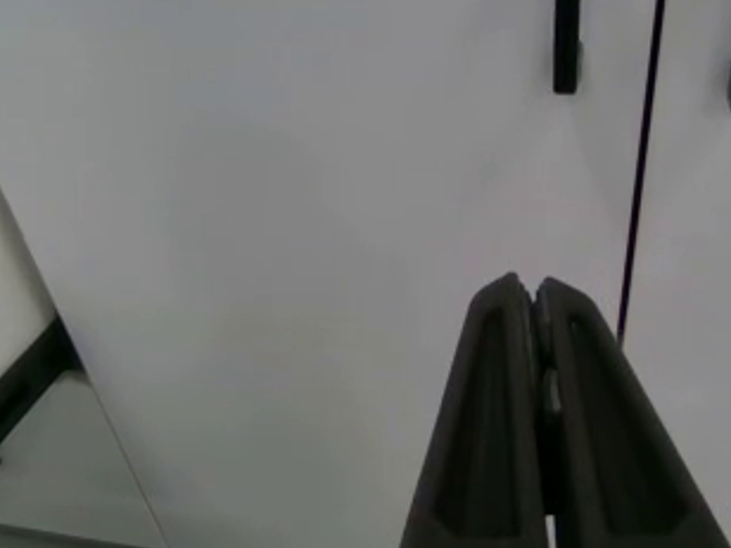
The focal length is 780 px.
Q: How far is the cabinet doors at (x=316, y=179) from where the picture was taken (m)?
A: approx. 0.437 meters
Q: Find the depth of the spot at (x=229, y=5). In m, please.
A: approx. 0.390 meters
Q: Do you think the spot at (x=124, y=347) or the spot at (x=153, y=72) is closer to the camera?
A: the spot at (x=153, y=72)
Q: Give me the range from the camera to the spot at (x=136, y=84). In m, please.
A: approx. 0.435 meters
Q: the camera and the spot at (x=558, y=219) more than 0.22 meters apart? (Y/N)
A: Y
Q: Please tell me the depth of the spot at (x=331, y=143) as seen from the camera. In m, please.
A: approx. 0.420 meters
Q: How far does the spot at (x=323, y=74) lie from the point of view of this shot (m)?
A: approx. 0.396 meters
